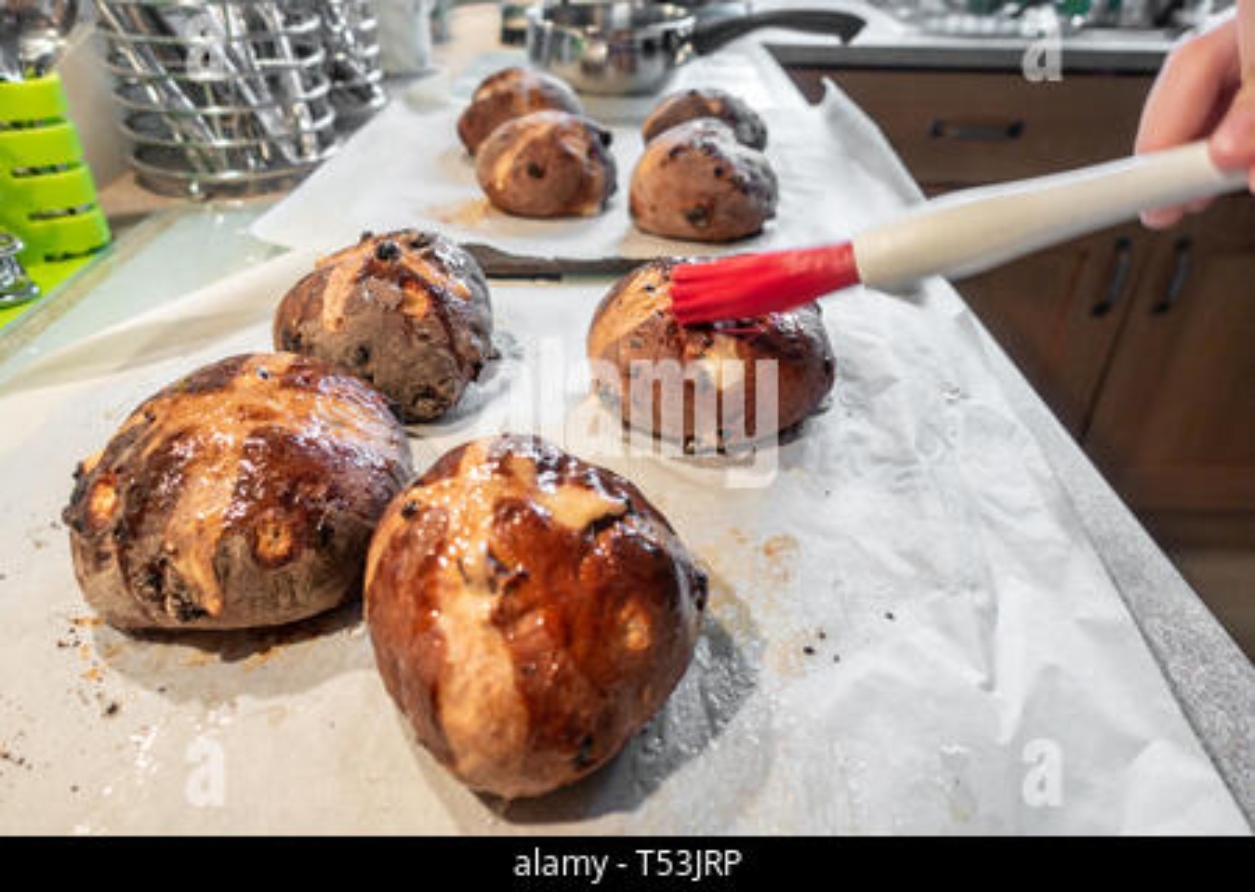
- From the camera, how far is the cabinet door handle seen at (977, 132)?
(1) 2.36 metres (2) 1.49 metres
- 2
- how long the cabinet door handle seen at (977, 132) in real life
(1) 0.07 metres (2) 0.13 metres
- 2
